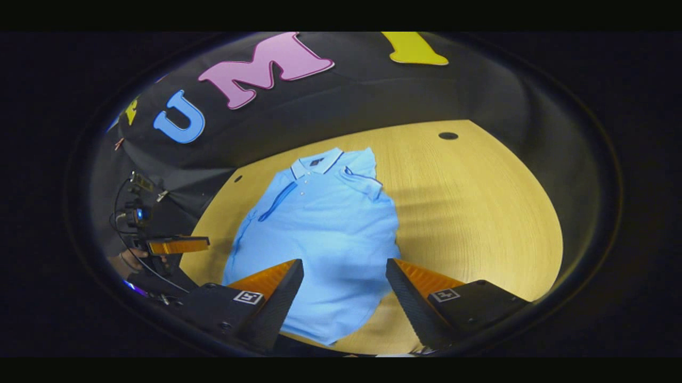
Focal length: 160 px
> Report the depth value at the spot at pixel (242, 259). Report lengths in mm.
About 317 millimeters.
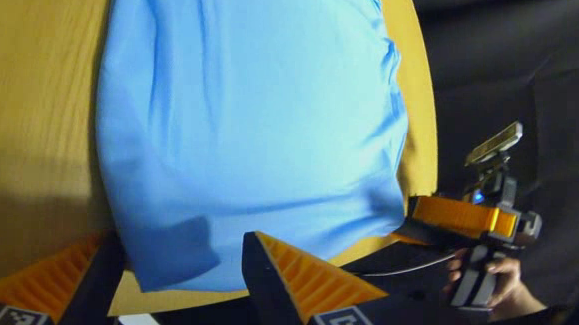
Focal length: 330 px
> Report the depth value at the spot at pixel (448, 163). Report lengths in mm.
About 959 millimeters.
